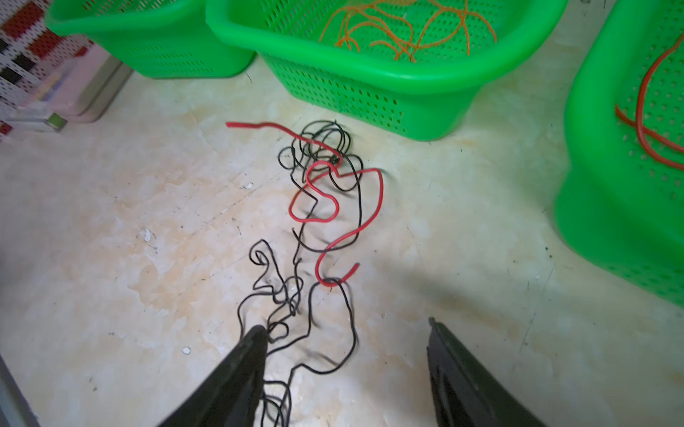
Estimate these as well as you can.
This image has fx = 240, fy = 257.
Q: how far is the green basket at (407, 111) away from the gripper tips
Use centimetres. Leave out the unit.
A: 15.6
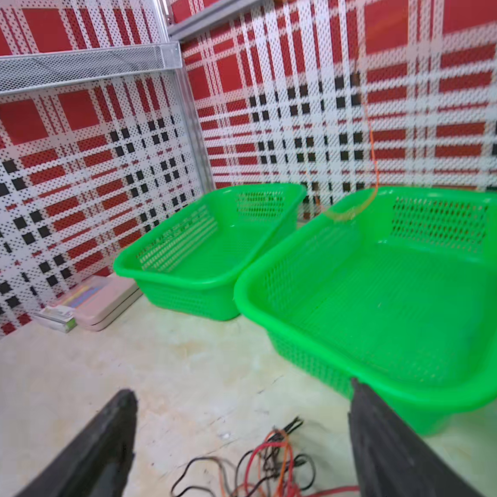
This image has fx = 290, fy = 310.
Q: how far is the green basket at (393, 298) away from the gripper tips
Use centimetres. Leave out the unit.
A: 38.9
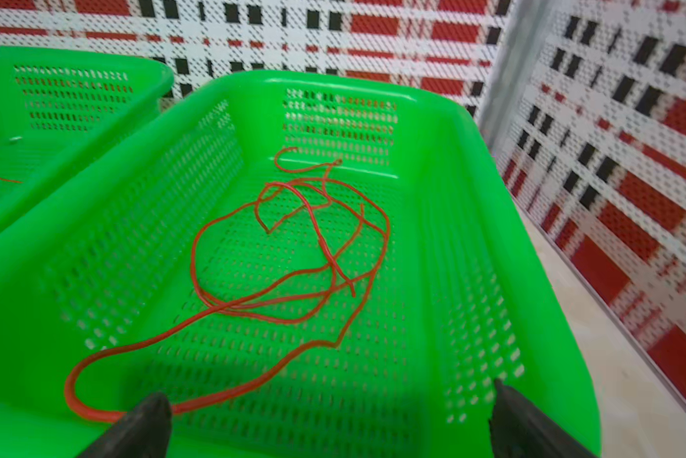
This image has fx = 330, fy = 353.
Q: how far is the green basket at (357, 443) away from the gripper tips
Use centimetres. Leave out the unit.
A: 10.9
